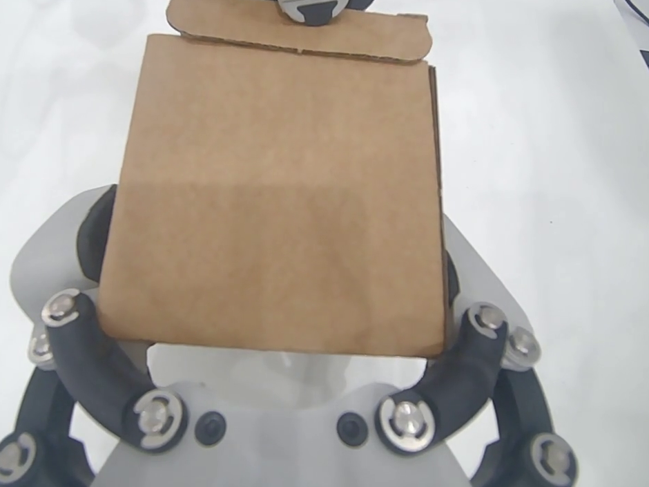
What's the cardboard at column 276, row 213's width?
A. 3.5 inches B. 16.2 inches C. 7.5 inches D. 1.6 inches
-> A
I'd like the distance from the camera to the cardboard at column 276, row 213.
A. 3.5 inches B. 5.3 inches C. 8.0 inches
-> A
